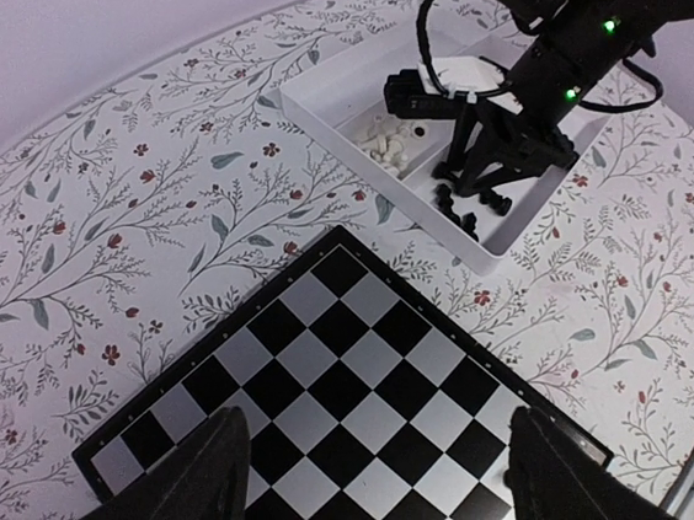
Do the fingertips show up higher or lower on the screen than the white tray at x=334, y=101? Lower.
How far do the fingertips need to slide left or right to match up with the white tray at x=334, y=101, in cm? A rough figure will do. Left: 5 cm.
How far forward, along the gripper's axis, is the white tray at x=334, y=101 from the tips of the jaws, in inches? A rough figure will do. Approximately 15 in.
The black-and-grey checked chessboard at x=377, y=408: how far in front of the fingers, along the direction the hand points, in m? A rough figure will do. Approximately 0.12 m.
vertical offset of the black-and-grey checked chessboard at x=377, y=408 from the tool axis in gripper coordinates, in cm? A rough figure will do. Down: 14 cm.
